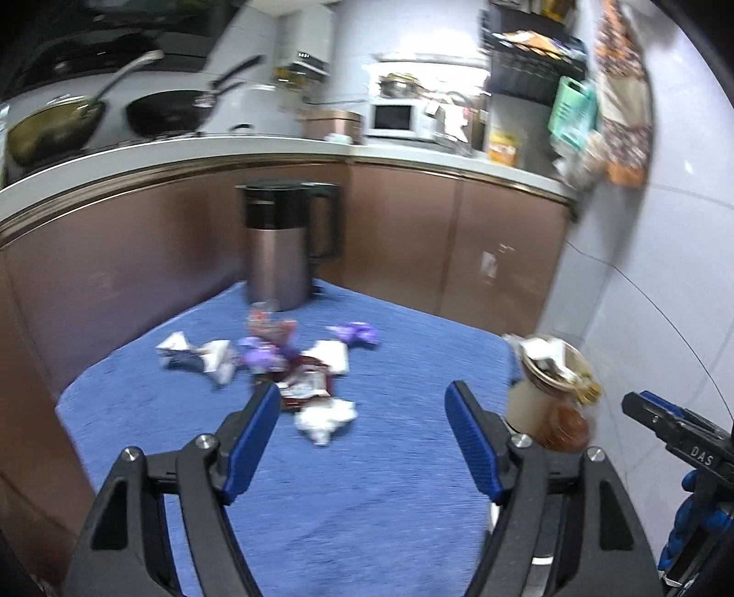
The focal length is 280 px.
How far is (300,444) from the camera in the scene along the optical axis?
28.7 cm

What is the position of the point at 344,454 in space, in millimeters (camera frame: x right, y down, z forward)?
(-20, 159, 280)

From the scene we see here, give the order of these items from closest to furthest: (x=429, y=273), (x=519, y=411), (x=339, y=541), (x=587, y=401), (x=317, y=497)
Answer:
(x=339, y=541), (x=317, y=497), (x=587, y=401), (x=519, y=411), (x=429, y=273)

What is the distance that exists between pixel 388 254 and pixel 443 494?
1.020 metres

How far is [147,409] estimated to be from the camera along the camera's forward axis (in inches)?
11.07

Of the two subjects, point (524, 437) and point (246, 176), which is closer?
point (524, 437)

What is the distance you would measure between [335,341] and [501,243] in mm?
831

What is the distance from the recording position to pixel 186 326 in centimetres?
45.4

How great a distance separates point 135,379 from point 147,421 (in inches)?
3.74

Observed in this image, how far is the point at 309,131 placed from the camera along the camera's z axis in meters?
1.272

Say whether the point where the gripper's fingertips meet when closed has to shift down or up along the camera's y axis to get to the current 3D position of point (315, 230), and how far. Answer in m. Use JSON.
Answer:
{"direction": "up", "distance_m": 0.187}

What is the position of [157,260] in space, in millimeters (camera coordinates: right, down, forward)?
(-394, -93, 429)

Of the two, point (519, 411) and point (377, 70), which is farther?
point (377, 70)

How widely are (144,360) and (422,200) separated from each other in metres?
1.014

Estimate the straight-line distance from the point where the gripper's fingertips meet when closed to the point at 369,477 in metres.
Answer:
0.188

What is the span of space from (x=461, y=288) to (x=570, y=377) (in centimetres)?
56.7

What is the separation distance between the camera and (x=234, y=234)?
611 mm

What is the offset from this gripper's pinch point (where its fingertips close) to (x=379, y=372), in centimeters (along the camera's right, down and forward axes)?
(2.5, 5.8, 27.4)

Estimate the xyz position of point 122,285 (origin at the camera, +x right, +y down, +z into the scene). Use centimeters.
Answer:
(-42.8, -4.2, 36.4)

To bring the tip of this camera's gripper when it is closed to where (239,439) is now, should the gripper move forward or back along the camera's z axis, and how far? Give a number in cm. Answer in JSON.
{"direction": "back", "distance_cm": 5.6}

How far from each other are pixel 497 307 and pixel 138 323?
119.1cm

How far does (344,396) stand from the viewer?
1.179ft

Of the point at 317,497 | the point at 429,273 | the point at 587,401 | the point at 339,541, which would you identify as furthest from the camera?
the point at 429,273

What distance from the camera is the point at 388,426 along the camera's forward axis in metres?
0.318

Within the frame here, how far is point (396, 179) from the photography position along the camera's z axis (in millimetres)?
1016

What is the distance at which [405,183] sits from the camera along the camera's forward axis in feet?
3.305

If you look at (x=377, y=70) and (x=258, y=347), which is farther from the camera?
(x=377, y=70)
